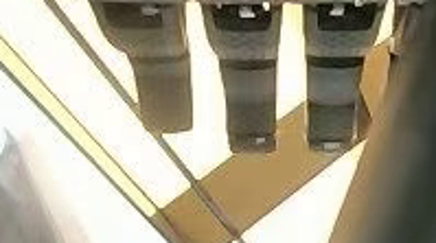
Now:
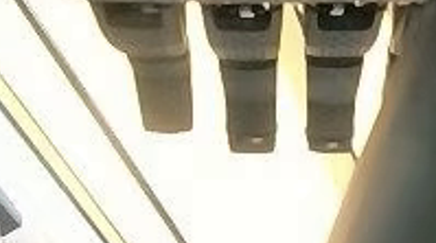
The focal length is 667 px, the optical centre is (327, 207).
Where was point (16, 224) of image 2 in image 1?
out of view
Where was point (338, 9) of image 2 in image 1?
on the gripper
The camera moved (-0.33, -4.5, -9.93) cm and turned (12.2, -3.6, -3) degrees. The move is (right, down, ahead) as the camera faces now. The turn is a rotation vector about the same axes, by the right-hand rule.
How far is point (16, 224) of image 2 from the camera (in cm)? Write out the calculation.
In image 1: out of view, so can't triangulate
Estimated depth ≈ 52.4 cm
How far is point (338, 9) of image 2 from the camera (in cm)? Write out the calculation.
In image 1: it moves with the camera, so can't triangulate
Estimated depth ≈ 11.3 cm
